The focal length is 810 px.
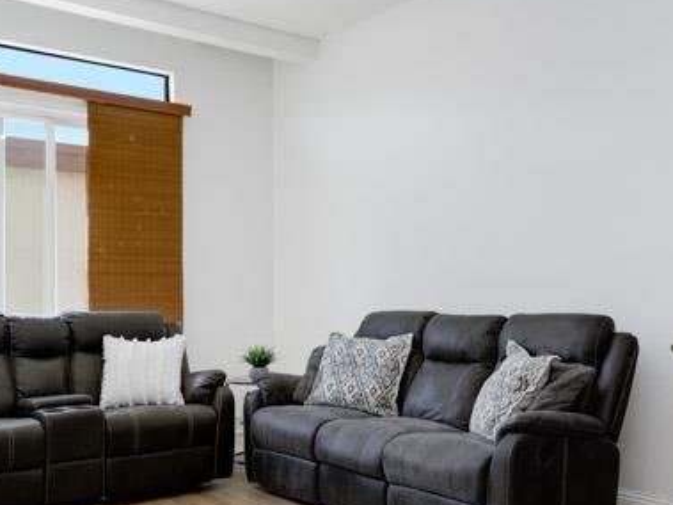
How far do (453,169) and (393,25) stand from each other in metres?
1.18

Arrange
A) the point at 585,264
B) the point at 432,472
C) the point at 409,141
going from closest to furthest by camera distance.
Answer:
the point at 432,472, the point at 585,264, the point at 409,141

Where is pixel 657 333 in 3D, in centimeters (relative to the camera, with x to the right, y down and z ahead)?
(153, 39, 366)

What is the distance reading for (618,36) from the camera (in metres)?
3.97

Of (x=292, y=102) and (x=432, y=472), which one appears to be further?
(x=292, y=102)

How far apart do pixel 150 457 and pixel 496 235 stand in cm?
224

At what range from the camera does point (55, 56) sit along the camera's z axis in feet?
19.1

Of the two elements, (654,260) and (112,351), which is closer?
(654,260)

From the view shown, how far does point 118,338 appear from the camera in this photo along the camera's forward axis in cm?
476

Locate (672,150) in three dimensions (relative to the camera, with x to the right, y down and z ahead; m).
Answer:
(1.57, -0.47, 3.68)

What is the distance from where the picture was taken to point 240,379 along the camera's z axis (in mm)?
5694

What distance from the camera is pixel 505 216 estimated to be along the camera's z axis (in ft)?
14.8

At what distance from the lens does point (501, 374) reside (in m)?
3.63

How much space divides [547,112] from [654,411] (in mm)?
1664

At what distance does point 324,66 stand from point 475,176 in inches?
74.0

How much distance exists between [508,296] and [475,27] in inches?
62.6

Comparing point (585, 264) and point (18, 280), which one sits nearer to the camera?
point (585, 264)

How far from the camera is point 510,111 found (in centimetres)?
453

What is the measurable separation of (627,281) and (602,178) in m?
0.54

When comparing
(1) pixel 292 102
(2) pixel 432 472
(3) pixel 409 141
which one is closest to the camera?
(2) pixel 432 472

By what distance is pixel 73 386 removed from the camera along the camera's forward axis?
4694mm

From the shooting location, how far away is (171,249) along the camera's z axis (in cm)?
605

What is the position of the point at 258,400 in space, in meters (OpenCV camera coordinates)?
(-0.42, 0.85, 4.56)
